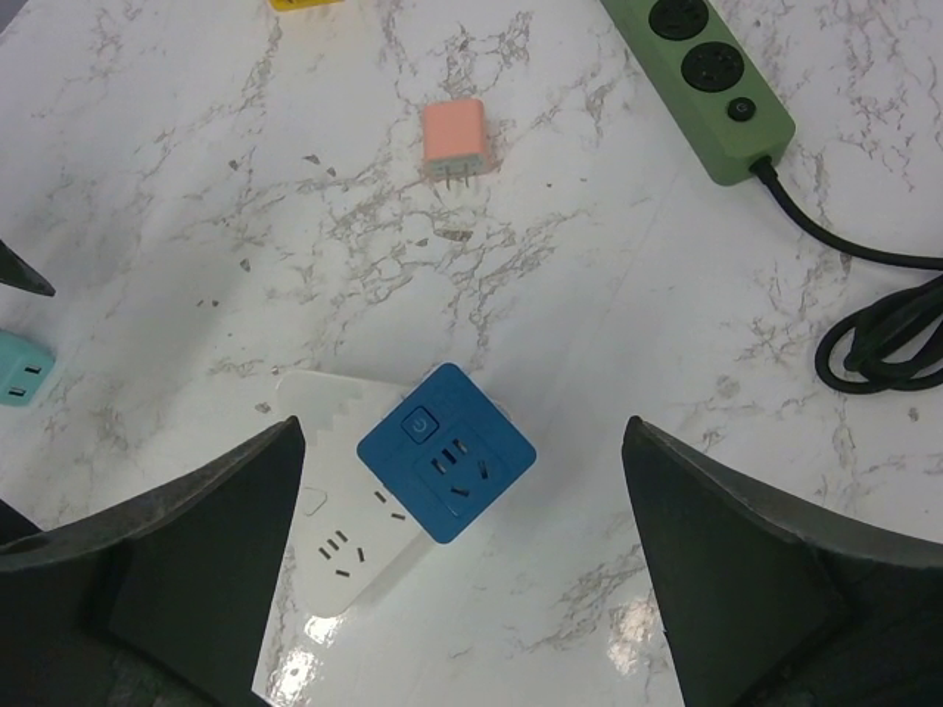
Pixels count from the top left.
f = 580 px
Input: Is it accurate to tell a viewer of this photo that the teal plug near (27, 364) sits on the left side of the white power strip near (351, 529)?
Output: yes
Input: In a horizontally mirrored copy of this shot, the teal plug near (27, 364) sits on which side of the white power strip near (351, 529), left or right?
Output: right
